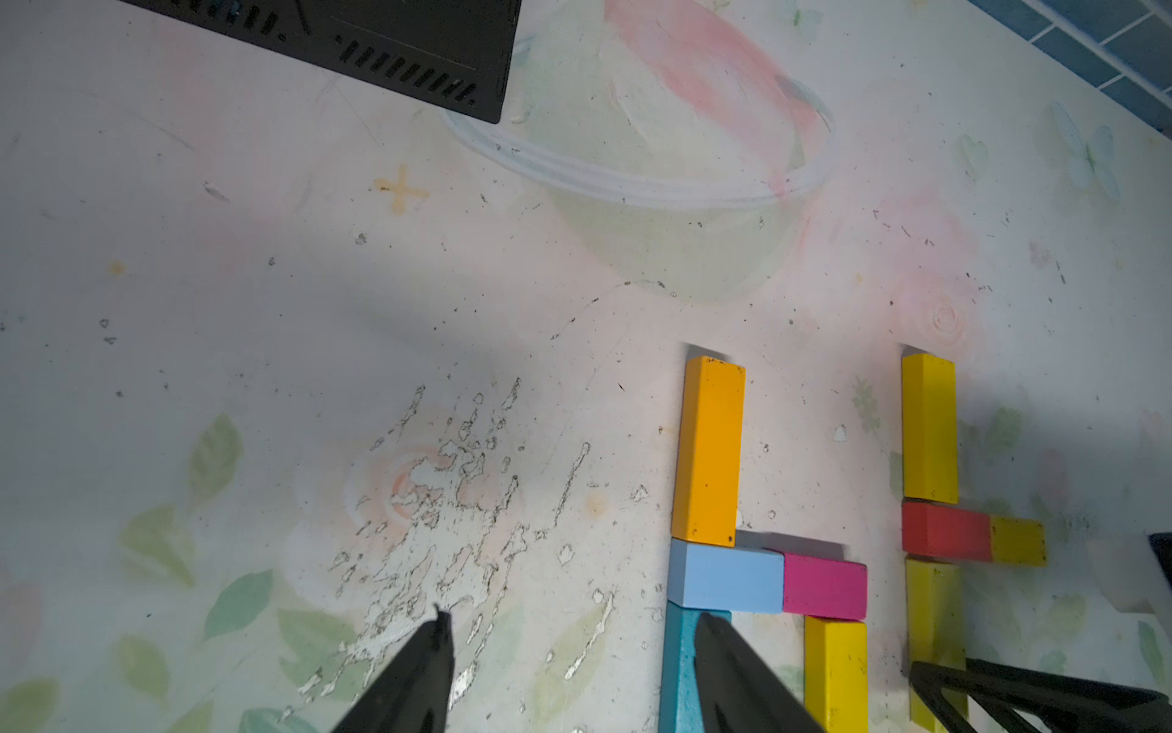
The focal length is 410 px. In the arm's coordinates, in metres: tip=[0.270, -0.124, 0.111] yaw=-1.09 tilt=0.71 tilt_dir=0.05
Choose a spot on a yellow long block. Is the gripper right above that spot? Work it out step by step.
Yellow long block: pixel (705, 466)
Going straight down, the gripper lands at: (503, 535)
Error right in the picture ≈ 0.099 m
Error up in the picture ≈ 0.027 m
Picture right, in the arm's axes = (cos(yaw), sin(yaw)) = (cos(-1.09), sin(-1.09)) = (0.462, -0.887)
Picture up, in the arm's axes = (-sin(yaw), cos(yaw)) = (0.887, 0.462)
Move = error right × picture right + error up × picture up = 0.099 × (0.462, -0.887) + 0.027 × (0.887, 0.462) = (0.070, -0.075) m
Goal = tip + move = (0.270, -0.124) + (0.070, -0.075) = (0.340, -0.199) m
Distance to move = √(0.070² + (-0.075)²) = 0.103 m
Lined up (within 0.02 m)? 0.103 ≥ 0.02, so no
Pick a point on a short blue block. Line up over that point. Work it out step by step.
Short blue block: pixel (734, 578)
Going straight down, the gripper lands at: (503, 535)
Error right in the picture ≈ 0.114 m
Error up in the picture ≈ -0.024 m
Picture right, in the arm's axes = (cos(yaw), sin(yaw)) = (cos(-1.09), sin(-1.09)) = (0.462, -0.887)
Picture up, in the arm's axes = (-sin(yaw), cos(yaw)) = (0.887, 0.462)
Move = error right × picture right + error up × picture up = 0.114 × (0.462, -0.887) + (-0.024) × (0.887, 0.462) = (0.031, -0.112) m
Goal = tip + move = (0.270, -0.124) + (0.031, -0.112) = (0.301, -0.236) m
Distance to move = √(0.031² + (-0.112)²) = 0.116 m
Lined up before moving (within 0.02 m)? 0.116 ≥ 0.02, so no
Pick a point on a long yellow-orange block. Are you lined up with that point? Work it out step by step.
Long yellow-orange block: pixel (929, 375)
Going straight down, the gripper lands at: (503, 535)
Error right in the picture ≈ 0.276 m
Error up in the picture ≈ 0.081 m
Picture right, in the arm's axes = (cos(yaw), sin(yaw)) = (cos(-1.09), sin(-1.09)) = (0.462, -0.887)
Picture up, in the arm's axes = (-sin(yaw), cos(yaw)) = (0.887, 0.462)
Move = error right × picture right + error up × picture up = 0.276 × (0.462, -0.887) + 0.081 × (0.887, 0.462) = (0.199, -0.207) m
Goal = tip + move = (0.270, -0.124) + (0.199, -0.207) = (0.469, -0.331) m
Distance to move = √(0.199² + (-0.207)²) = 0.287 m
Lined up (within 0.02 m)? 0.287 ≥ 0.02, so no
